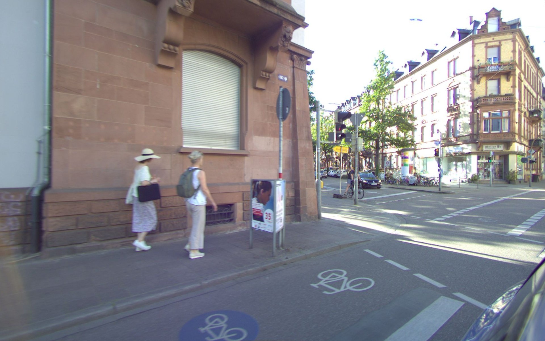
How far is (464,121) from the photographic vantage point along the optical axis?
33520mm

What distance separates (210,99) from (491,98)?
36.9 m

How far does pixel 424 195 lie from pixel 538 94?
39347 mm

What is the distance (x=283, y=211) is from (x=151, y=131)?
3.94 meters

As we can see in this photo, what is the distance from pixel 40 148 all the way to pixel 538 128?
187ft

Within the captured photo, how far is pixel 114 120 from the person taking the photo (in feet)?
16.9

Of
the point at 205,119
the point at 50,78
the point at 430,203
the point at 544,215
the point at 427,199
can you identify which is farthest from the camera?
the point at 427,199

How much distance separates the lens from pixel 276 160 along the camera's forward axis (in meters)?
7.71

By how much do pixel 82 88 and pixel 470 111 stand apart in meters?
38.8

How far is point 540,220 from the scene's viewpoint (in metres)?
8.44

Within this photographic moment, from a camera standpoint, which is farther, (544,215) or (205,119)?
(544,215)

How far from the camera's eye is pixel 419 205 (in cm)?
1233

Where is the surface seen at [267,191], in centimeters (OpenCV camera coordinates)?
(-3, 41, 495)

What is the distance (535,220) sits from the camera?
8281 millimetres

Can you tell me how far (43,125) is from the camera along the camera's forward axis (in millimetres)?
4893

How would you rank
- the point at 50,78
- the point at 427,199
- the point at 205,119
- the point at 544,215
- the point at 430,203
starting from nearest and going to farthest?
the point at 50,78 → the point at 205,119 → the point at 544,215 → the point at 430,203 → the point at 427,199

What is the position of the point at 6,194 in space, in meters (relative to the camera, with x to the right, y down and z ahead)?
(-4.22, 0.42, 4.53)

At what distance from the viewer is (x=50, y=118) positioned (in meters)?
4.69

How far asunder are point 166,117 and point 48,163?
211 centimetres

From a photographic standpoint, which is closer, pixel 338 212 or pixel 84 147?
pixel 84 147

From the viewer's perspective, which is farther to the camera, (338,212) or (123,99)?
(338,212)

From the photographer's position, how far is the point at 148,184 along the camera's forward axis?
4.90m

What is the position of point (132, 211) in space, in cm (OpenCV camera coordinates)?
(-241, 76, 499)
